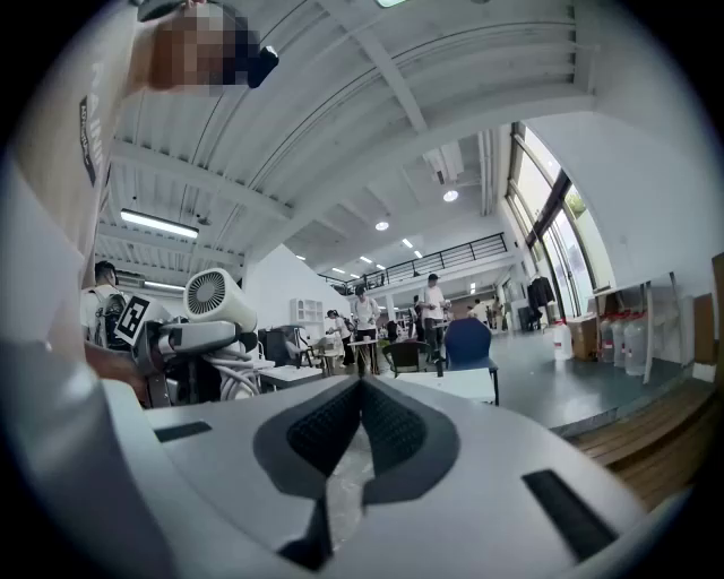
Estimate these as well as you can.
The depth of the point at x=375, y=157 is 58.1 in.
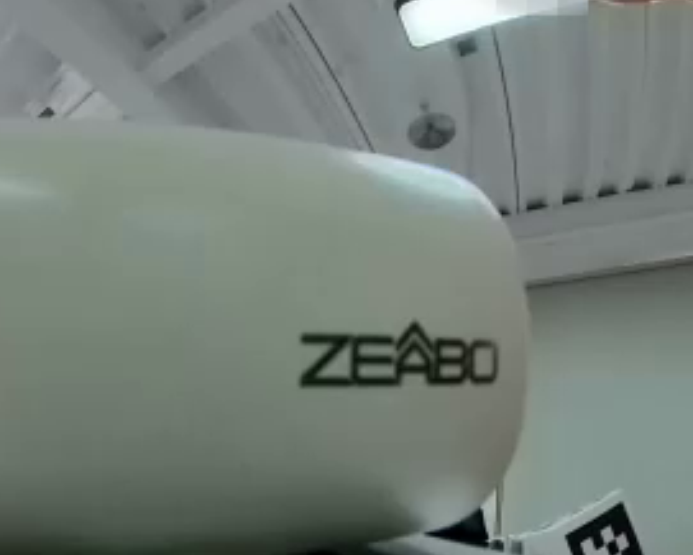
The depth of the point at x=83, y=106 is 171.1 in.
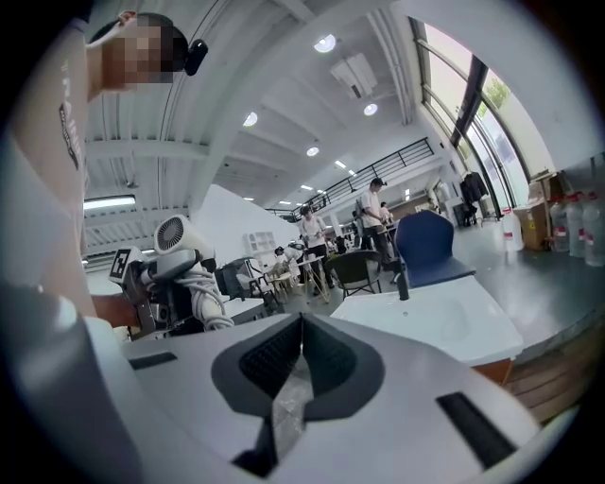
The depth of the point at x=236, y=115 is 45.9 in.
